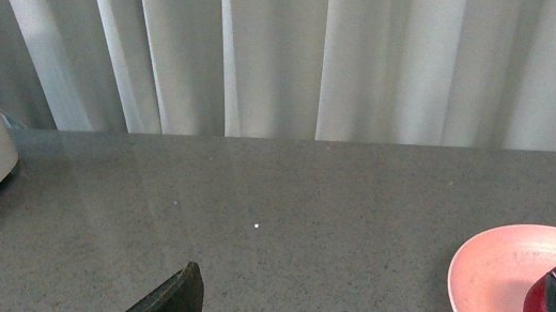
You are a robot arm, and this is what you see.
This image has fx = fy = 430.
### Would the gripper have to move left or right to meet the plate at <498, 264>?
Right.

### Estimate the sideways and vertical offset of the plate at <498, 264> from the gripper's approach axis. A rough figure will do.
17 centimetres to the right / 23 centimetres down.

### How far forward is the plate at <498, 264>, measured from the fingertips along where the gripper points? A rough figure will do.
Approximately 28 centimetres.

